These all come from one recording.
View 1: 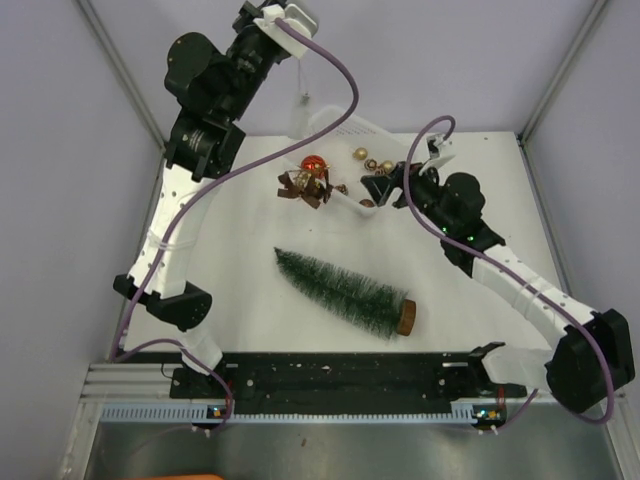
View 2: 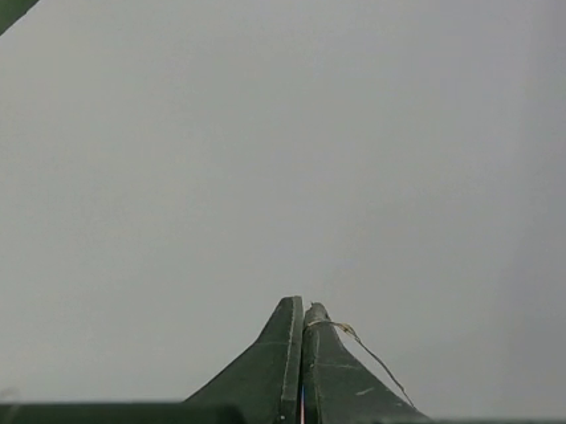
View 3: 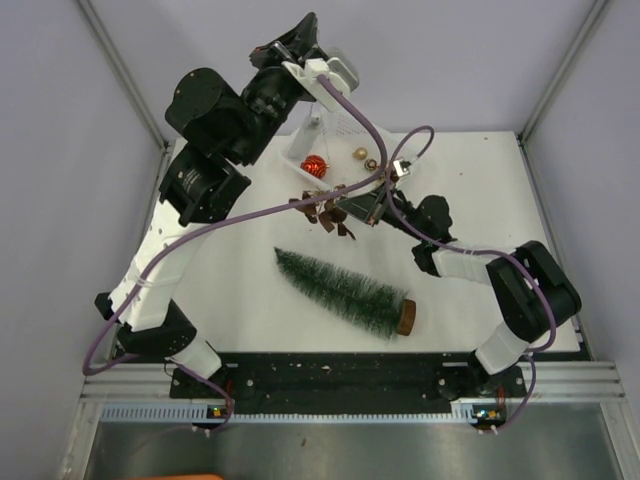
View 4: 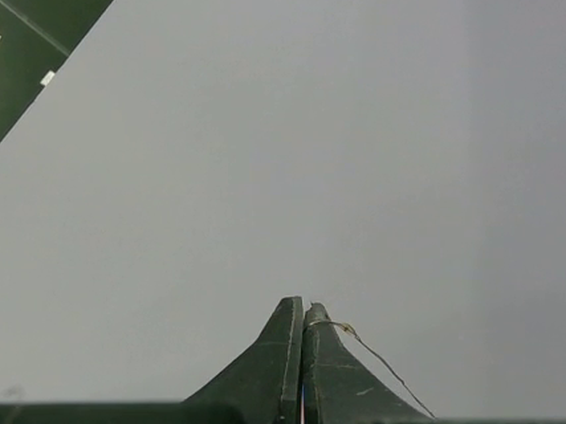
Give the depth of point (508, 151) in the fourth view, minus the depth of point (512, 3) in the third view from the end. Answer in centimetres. 9.1 cm
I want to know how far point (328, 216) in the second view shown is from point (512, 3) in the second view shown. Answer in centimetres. 27.6 cm
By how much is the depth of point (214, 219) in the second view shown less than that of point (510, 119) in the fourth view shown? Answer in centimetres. 10.2 cm
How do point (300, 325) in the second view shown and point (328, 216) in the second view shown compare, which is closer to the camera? point (300, 325) in the second view shown
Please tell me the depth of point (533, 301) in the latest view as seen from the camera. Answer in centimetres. 61.5 cm
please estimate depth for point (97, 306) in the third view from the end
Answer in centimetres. 49.5 cm
